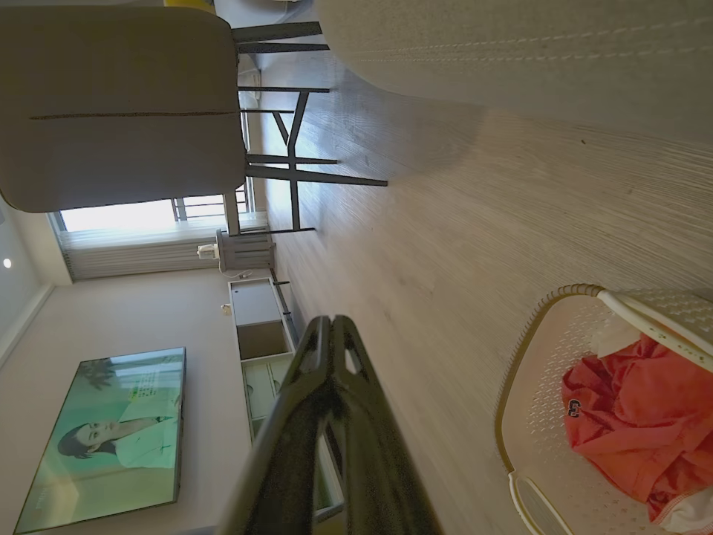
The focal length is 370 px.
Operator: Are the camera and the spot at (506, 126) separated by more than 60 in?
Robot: nope
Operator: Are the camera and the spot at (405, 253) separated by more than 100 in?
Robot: nope
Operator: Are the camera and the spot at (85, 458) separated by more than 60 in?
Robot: yep
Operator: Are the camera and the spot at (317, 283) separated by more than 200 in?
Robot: nope
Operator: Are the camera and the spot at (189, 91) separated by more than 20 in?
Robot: yep
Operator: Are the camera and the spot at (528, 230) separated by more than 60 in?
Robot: nope
